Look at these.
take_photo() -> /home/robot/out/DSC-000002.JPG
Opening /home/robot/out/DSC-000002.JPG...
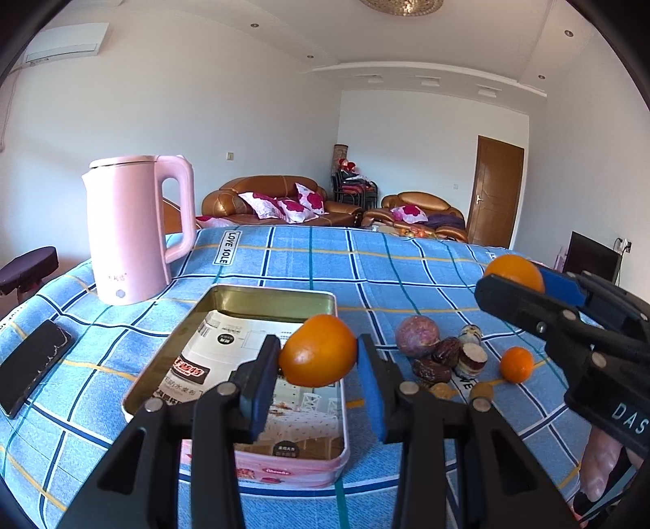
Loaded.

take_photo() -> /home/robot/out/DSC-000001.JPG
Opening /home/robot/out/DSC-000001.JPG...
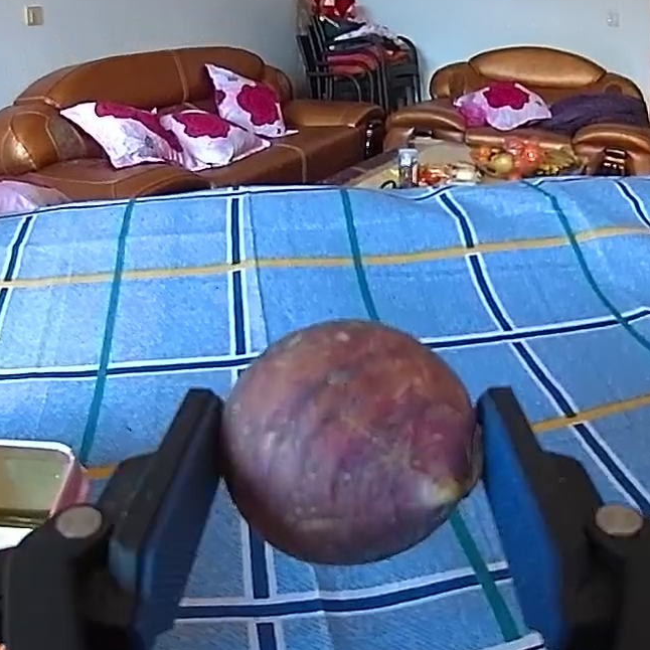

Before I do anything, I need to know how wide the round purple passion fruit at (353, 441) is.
45 mm
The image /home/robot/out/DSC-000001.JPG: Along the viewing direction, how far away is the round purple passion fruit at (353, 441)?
95 mm
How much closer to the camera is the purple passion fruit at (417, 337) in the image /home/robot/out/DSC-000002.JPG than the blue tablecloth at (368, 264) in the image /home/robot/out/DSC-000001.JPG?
159 mm
